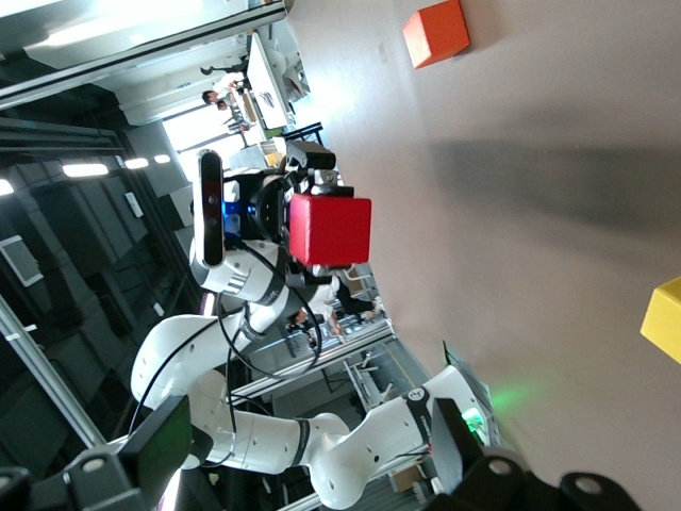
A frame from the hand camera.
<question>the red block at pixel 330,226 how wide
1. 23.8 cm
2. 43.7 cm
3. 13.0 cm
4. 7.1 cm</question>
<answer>4. 7.1 cm</answer>
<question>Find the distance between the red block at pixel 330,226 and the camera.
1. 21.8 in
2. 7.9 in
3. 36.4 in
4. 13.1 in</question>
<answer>4. 13.1 in</answer>
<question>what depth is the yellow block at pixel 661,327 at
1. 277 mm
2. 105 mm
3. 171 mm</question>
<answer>1. 277 mm</answer>
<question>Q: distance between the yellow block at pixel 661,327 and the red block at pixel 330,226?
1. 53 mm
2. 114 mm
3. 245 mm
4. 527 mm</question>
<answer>3. 245 mm</answer>
